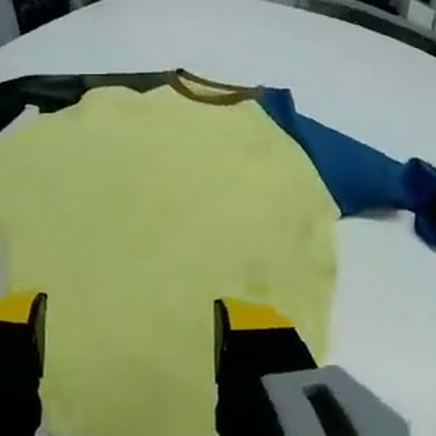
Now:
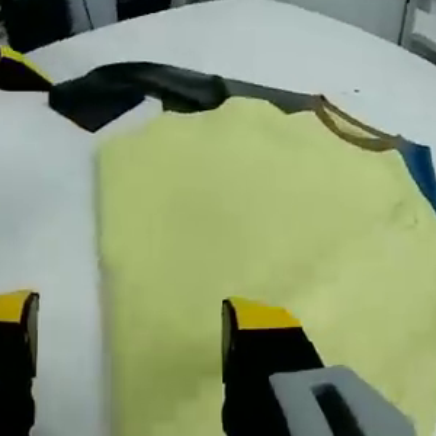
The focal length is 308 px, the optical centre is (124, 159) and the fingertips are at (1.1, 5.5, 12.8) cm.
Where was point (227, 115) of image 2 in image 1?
[88, 105]
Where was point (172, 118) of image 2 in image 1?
[42, 118]
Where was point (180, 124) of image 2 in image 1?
[49, 121]
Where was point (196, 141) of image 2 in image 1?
[65, 133]
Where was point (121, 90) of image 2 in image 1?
[3, 104]
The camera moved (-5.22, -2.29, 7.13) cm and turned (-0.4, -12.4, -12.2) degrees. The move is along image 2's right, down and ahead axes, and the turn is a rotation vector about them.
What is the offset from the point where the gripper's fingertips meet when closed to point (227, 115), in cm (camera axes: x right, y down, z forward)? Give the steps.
Match in image 1: (88, 105)
Lens distortion: too large to triangulate
Depth ≈ 30.0 cm
Right of the camera ≈ 10.6 cm
Down from the camera ≈ -4.5 cm
Offset = (right, down, depth) - fingertips = (10.6, -4.5, 30.0) - (1.1, 5.5, 12.8) = (9.5, -10.0, 17.2) cm
Is that point where the fingertips would close? no
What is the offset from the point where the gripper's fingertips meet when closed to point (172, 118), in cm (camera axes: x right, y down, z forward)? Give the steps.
Match in image 1: (42, 118)
Lens distortion: small
Without the rotation = (42, 118) rotated by (0.4, 12.4, 12.2) degrees = (120, 108)
Shift in x = 120 - 172 = -52 px
Pixels from centre = 120 - 124 = -4 px
Depth = (focal length * move right - pixels from centre * move ahead) / shift = (308 * (-5.22) - (-4) * 7.13) / (-52) = (-1607.76 - (-28.52)) / (-52) = -1579.24 / (-52) = 30.4 cm
Right of the camera = (x - centre x) * depth / focal length = (172 - 124) * 30.4 / 308 = 4.7 cm
Down from the camera = (y - centre y) * depth / focal length = (118 - 159) * 30.4 / 308 = -4.0 cm
Offset = (right, down, depth) - fingertips = (4.7, -4.0, 30.4) - (1.1, 5.5, 12.8) = (3.6, -9.5, 17.6) cm
Is that point where the fingertips would close? no
